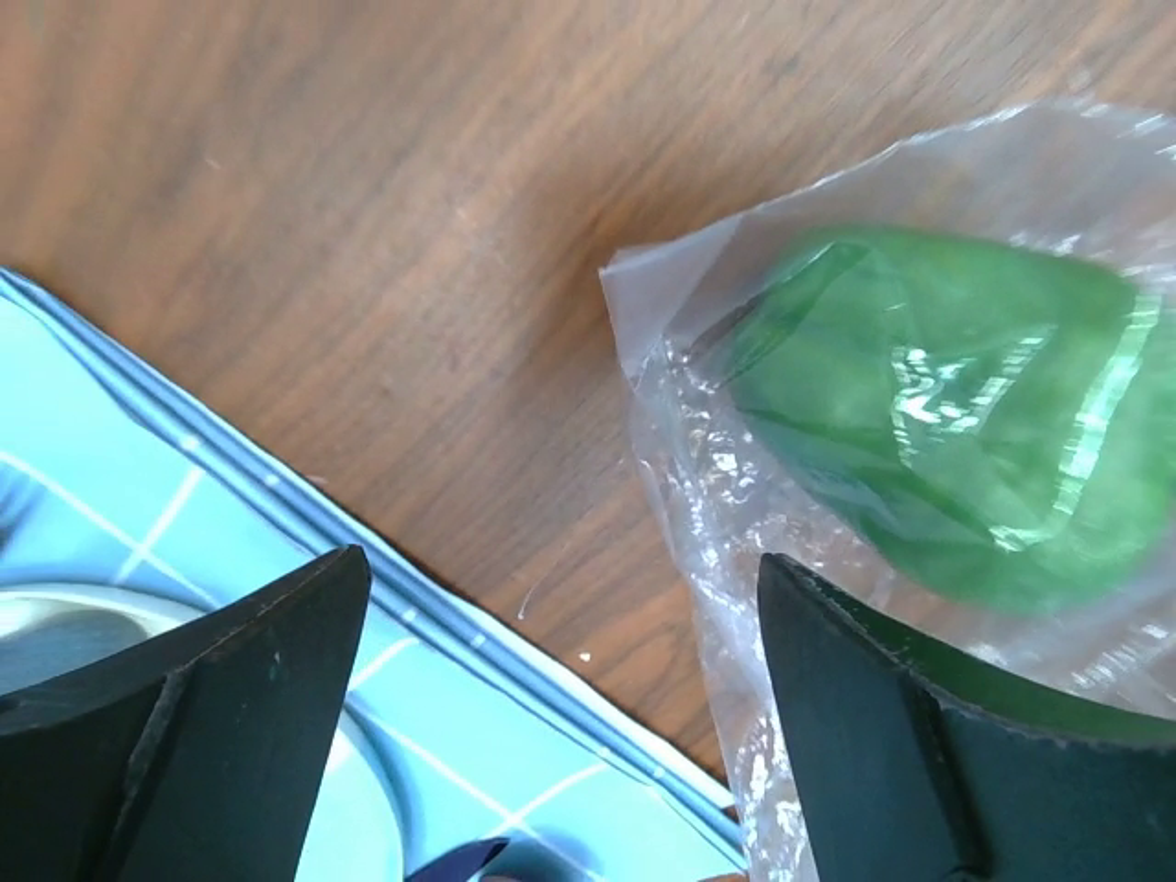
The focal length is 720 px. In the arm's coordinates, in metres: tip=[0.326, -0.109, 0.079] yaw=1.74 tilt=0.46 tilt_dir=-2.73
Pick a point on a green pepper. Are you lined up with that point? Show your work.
Green pepper: at (965, 394)
Where the gripper would land: (595, 447)
Error right in the image ≈ 0.092 m
Error up in the image ≈ 0.026 m
Image right, in the arm's axes = (cos(yaw), sin(yaw)) = (cos(1.74), sin(1.74)) = (-0.168, 0.986)
Image up, in the arm's axes = (-sin(yaw), cos(yaw)) = (-0.986, -0.168)
Move = error right × image right + error up × image up = 0.092 × (-0.168, 0.986) + 0.026 × (-0.986, -0.168) = (-0.041, 0.086) m
Goal = tip + move = (0.326, -0.109) + (-0.041, 0.086) = (0.285, -0.023) m
Distance to move = √((-0.041)² + 0.086²) = 0.095 m
Lined up (within 0.02 m)? 0.095 ≥ 0.02, so no
